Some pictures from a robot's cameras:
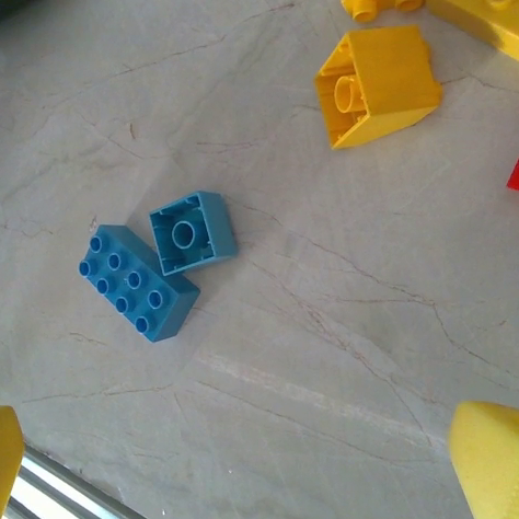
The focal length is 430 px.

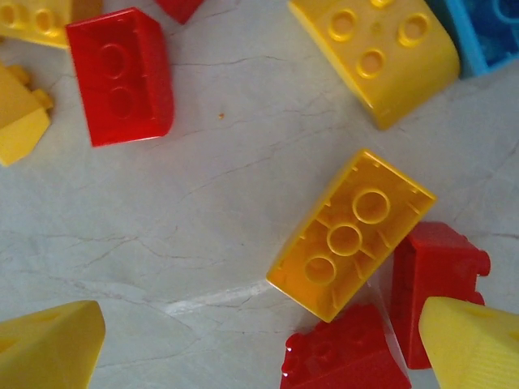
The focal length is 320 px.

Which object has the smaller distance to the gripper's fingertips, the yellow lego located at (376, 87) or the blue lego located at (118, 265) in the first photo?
The yellow lego
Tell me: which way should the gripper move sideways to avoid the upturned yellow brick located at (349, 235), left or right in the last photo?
Left
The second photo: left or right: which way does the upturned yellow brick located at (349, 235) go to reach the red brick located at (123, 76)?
Left
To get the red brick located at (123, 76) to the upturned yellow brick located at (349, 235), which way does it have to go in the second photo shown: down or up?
Down
